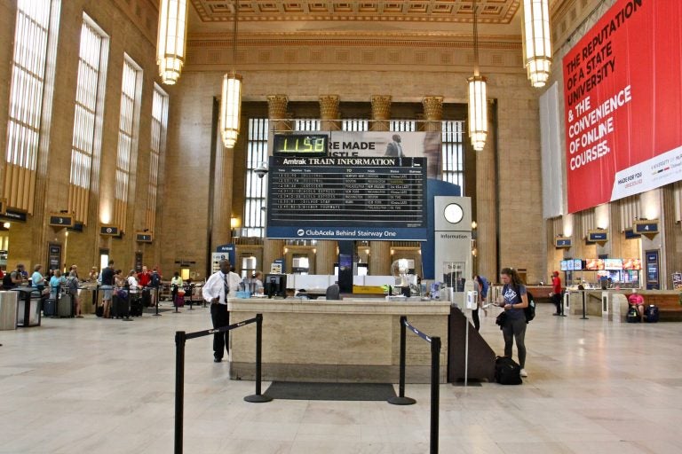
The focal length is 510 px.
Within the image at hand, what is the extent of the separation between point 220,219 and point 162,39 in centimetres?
2018

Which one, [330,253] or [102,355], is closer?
[102,355]

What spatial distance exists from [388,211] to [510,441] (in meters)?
4.74

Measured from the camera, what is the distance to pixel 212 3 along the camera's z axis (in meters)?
29.1

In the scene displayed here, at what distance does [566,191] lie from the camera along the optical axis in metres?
27.2

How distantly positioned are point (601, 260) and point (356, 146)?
1700 centimetres

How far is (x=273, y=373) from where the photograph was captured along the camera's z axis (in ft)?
20.8

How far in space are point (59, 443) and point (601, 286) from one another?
67.5 feet

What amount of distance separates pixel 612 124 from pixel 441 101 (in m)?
11.4

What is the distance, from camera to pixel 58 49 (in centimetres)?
1950

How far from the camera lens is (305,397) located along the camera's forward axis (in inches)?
216

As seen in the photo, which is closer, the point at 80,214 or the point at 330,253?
the point at 80,214

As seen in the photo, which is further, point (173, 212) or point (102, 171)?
point (173, 212)

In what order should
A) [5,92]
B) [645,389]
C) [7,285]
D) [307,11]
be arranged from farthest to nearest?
[307,11] → [5,92] → [7,285] → [645,389]

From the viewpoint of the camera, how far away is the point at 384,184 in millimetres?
8422

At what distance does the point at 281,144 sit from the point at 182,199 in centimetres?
2356

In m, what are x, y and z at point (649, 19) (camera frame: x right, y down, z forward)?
(11.14, -7.49, 18.48)

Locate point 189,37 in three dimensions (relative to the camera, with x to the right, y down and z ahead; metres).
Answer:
(-9.20, -11.52, 31.09)

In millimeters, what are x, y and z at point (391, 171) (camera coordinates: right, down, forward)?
(831, -919, 8477)

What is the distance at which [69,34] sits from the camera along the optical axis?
20.2 meters

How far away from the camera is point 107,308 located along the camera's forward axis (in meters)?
15.2

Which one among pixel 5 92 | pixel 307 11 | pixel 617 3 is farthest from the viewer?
pixel 307 11

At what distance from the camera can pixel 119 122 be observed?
24875mm
